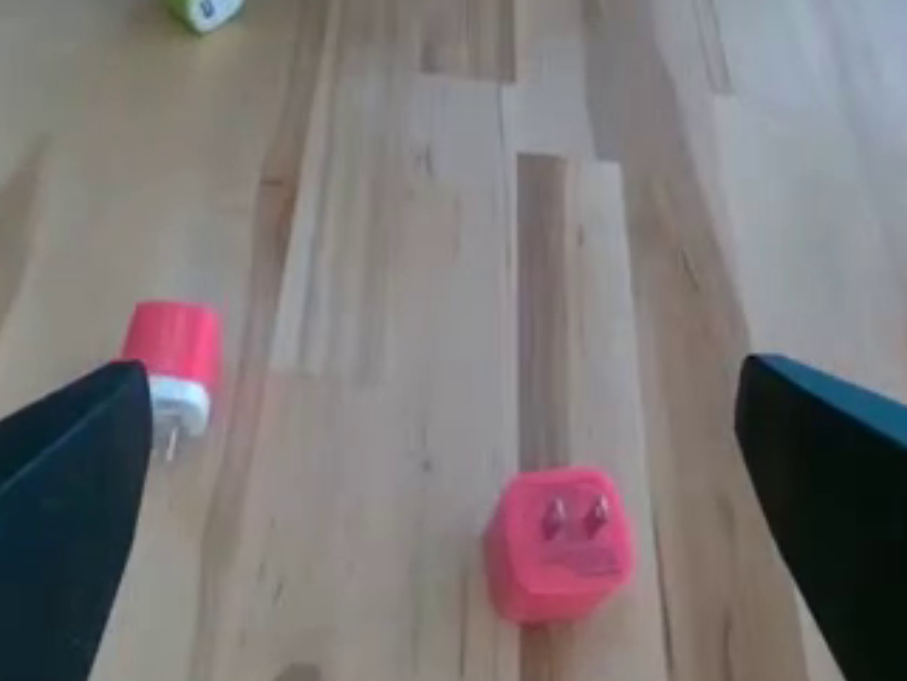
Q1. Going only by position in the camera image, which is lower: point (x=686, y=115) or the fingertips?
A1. the fingertips

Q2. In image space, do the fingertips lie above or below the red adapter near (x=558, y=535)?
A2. above

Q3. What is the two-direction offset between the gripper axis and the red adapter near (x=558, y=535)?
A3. 39 millimetres to the right / 111 millimetres down

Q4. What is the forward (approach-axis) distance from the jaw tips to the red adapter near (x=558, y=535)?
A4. around 112 millimetres

